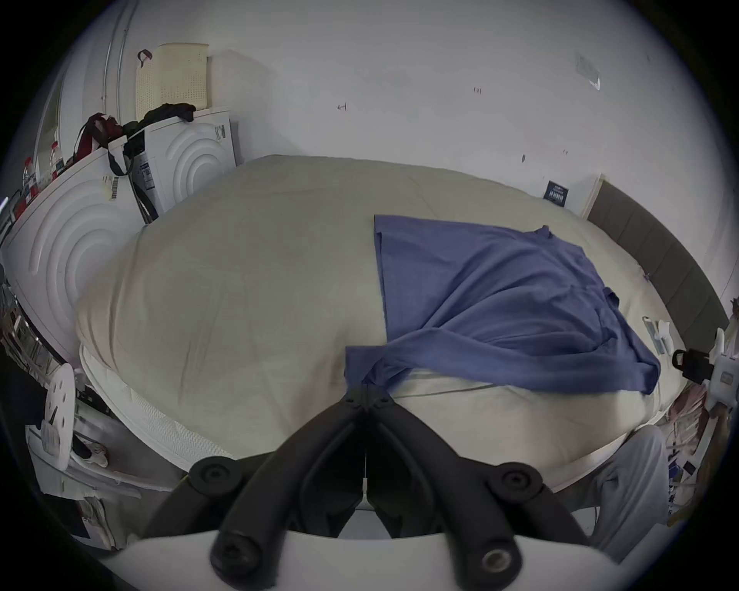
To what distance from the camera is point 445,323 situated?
0.806ft

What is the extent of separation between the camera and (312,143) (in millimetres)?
942

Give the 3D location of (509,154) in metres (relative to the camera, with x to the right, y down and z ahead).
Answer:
(0.732, -0.749, 0.837)

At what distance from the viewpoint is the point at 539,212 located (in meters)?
0.645

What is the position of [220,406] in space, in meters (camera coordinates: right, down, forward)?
(-0.147, 0.108, 0.164)

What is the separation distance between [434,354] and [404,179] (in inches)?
25.28

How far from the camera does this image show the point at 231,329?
22.8 centimetres

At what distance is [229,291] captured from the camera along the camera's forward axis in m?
0.269

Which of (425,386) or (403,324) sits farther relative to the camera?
(403,324)

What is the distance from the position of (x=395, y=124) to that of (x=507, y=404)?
1.156 meters

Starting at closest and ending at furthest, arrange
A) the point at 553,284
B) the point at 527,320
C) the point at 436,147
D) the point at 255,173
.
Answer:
the point at 527,320, the point at 553,284, the point at 255,173, the point at 436,147

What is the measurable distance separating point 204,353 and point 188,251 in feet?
0.882

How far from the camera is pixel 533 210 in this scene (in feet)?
2.134

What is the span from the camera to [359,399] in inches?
3.74

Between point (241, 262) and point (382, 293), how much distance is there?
0.233 metres

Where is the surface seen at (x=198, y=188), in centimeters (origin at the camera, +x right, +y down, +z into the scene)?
(-76.9, -48.2, 69.8)

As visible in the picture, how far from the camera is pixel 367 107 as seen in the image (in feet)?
2.611

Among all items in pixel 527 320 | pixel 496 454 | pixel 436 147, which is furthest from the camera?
pixel 436 147

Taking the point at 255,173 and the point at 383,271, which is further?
the point at 255,173

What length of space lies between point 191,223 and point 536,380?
0.734 m

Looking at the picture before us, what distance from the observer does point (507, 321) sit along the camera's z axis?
0.804 ft

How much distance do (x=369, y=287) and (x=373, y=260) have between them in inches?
2.35
